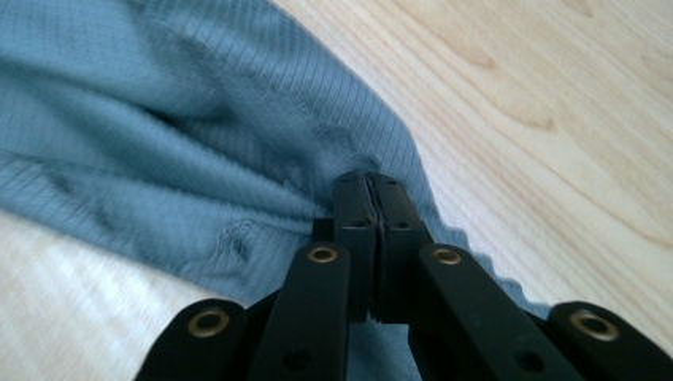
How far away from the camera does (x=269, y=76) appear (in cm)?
9.3

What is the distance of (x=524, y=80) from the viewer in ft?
0.456

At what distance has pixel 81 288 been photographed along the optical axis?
0.329ft

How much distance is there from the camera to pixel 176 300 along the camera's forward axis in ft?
0.317

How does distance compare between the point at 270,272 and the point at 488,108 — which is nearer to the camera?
the point at 270,272

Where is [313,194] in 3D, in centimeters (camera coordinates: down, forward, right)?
(0.1, 9.7, -0.6)

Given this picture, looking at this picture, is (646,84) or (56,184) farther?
(646,84)

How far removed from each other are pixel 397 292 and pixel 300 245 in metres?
0.028

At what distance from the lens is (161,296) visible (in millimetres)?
101

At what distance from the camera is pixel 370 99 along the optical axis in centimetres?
10.2

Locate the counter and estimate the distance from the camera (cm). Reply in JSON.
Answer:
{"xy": [556, 102], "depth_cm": 13.9}

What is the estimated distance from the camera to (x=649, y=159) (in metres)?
0.138

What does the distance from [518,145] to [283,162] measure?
0.091 m

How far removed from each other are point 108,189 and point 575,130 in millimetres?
163

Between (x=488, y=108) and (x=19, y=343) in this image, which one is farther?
(x=488, y=108)

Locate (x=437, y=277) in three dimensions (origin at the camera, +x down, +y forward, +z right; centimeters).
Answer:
(1.6, 6.4, 1.9)

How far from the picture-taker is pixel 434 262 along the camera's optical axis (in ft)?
0.224

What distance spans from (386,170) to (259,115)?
0.129 feet

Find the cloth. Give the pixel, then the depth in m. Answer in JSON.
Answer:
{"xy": [183, 159], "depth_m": 0.089}
